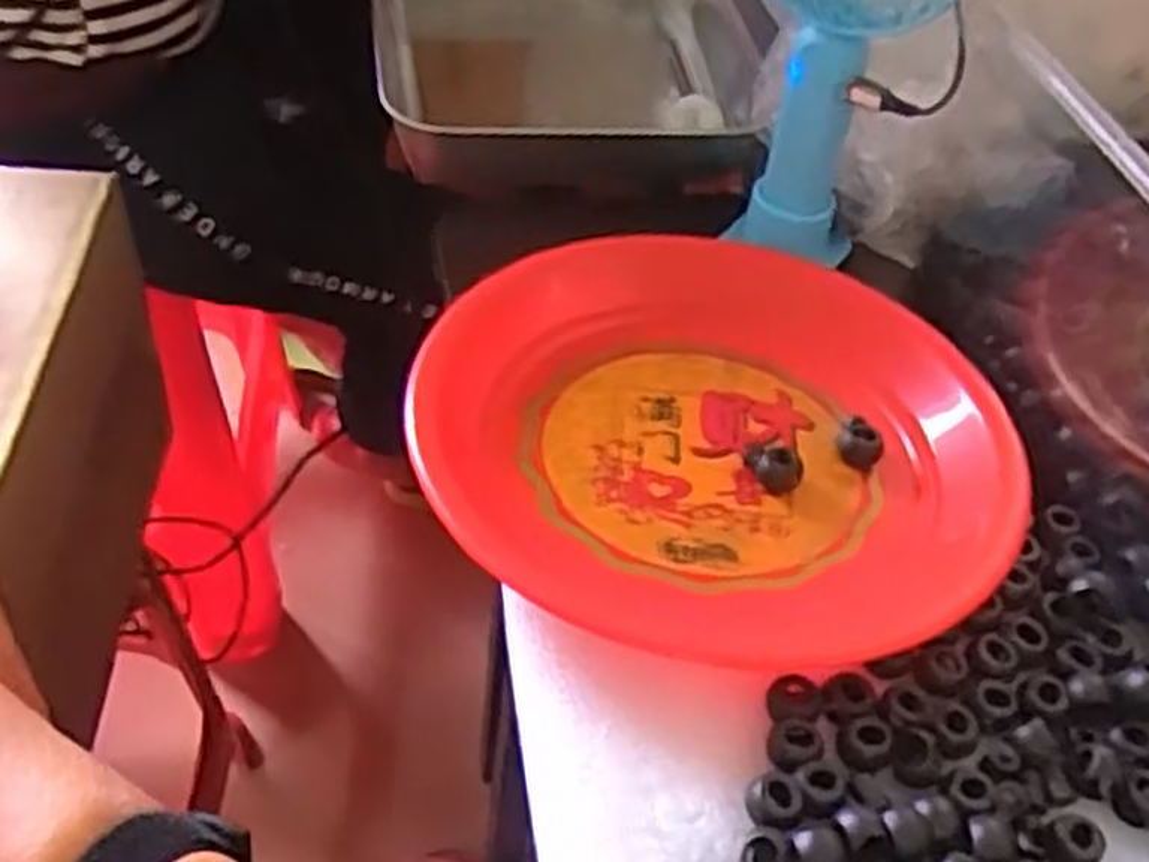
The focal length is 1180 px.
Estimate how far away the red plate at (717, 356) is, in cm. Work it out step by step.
Endpoints: (406, 384), (1028, 521)
Real size ≈ 24.9 cm
Apparent size = √((1028 - 406)² + (521 - 384)²) = 637 px
Depth = focal length × real size / apparent size = 1180 × 24.9 / 637 = 46.1 cm
